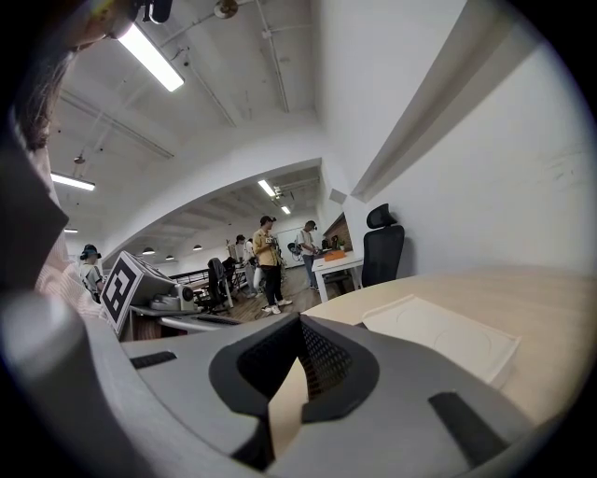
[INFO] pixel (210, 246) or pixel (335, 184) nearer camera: Pixel (335, 184)
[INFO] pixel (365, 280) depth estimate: 1.3 m
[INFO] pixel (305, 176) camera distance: 3.8 m
